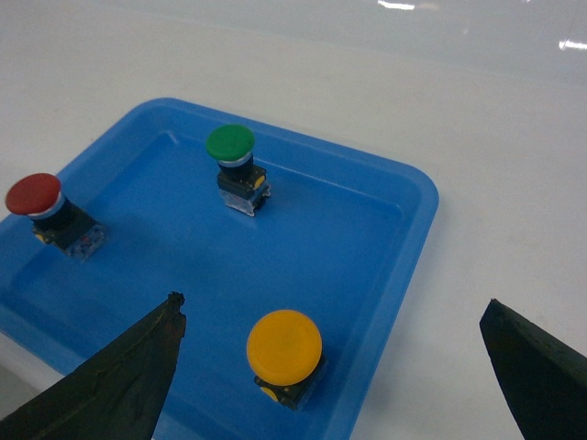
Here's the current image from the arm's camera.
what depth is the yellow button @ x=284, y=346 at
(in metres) Around 0.190 m
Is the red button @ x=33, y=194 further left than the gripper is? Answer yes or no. Yes
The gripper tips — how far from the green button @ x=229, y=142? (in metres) Around 0.211 m
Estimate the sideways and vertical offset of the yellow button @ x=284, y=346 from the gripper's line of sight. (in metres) 0.018 m left / 0.076 m down
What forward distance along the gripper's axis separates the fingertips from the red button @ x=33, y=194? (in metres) Around 0.166 m
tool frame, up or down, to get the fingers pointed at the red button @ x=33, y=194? Down
